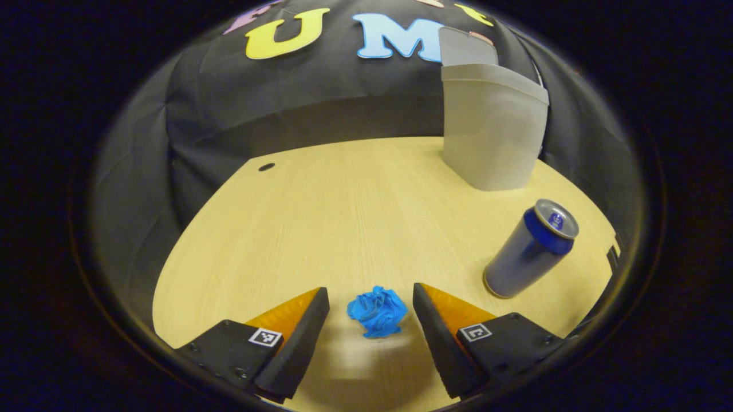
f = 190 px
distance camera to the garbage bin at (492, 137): 9.6 in
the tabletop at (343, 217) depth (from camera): 11.2 in
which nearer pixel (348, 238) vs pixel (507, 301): pixel (507, 301)
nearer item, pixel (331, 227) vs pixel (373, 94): pixel (331, 227)
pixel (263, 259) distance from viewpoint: 8.7 in
